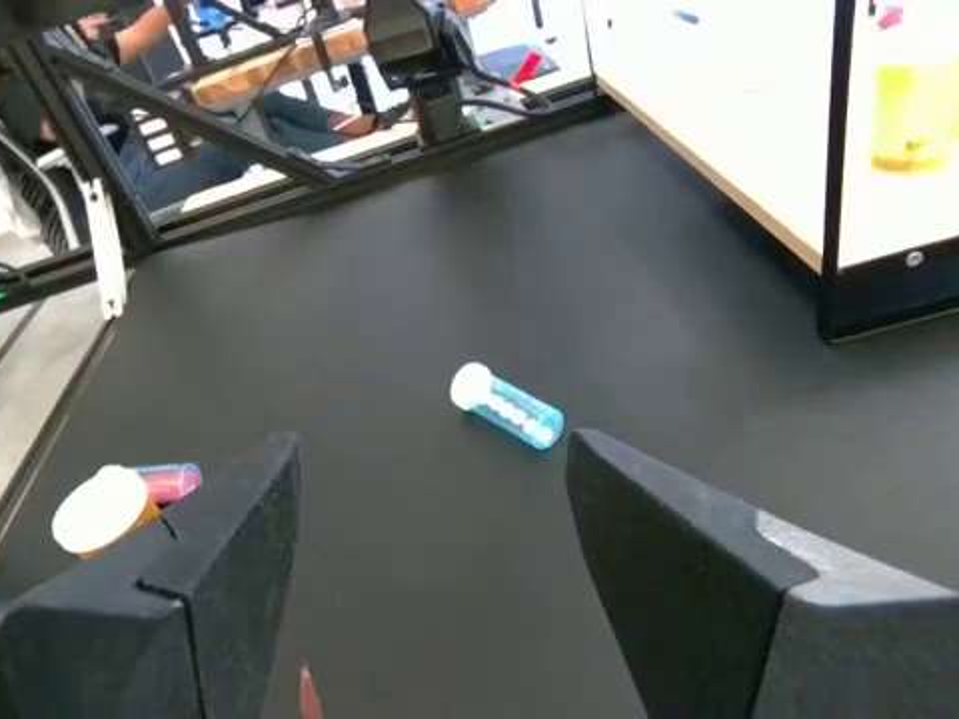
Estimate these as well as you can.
Input: Up or down in the image to point at the white cap seen at [100, 510]?
Output: down
Input: how far left-right is the white cap seen at [100, 510] relative to the hand
In centimetres, please.
Output: 15.2 centimetres left
Input: tcp to the white cap seen at [100, 510] along the approach axis, how far
In centimetres, please.
Output: about 17.1 centimetres
